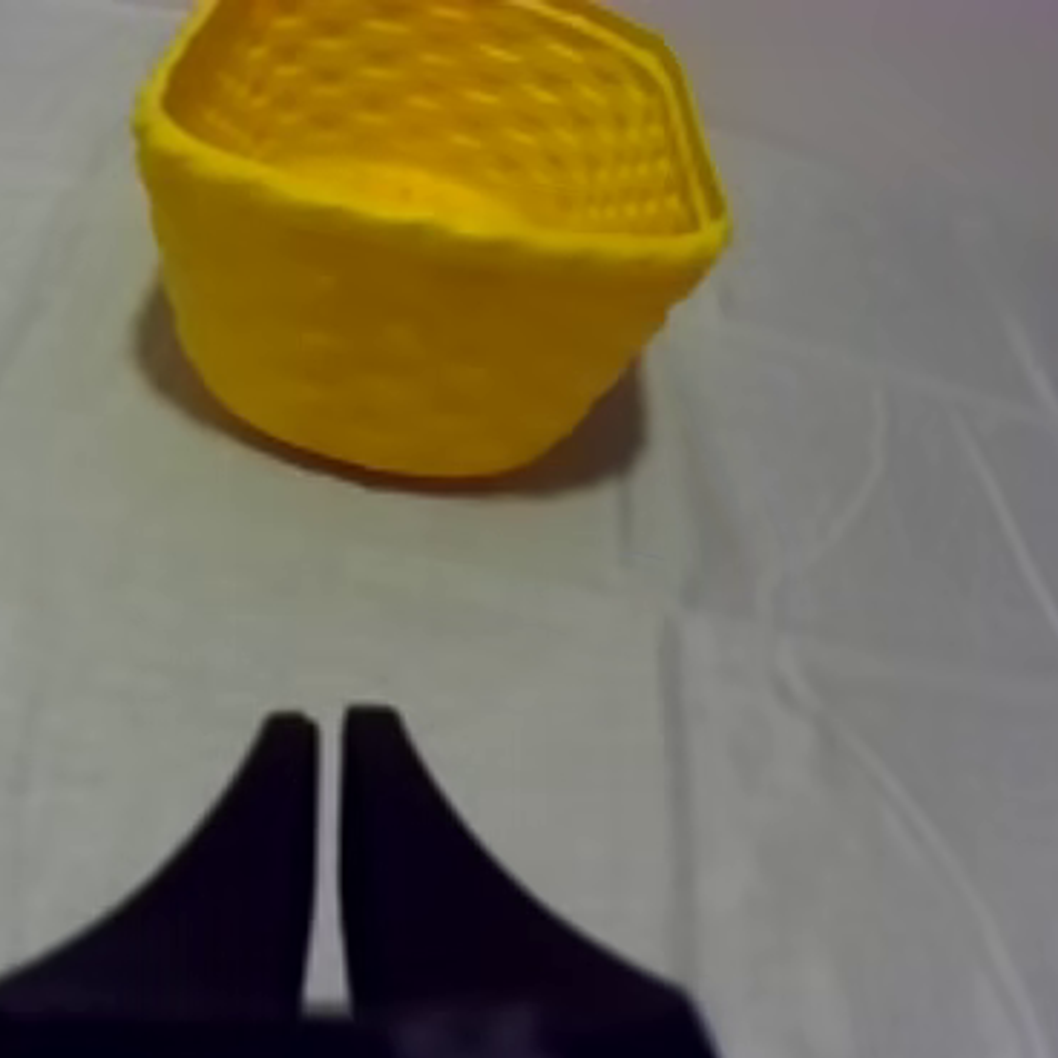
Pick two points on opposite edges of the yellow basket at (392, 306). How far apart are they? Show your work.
True size ≈ 16.4 cm
Edges: (159, 238), (725, 238)
Apparent size = 725 − 159 = 566 px
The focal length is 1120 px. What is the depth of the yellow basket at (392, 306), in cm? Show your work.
Depth = focal length × true size ÷ apparent size = 1120 × 16.4 ÷ 566 = 32.5 cm
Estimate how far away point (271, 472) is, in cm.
36.0
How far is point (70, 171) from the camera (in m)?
0.45
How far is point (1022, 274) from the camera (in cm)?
58.2
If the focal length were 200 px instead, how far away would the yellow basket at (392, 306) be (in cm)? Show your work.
Depth = focal length × true size ÷ apparent size = 200 × 16.4 ÷ 566 = 5.8 cm
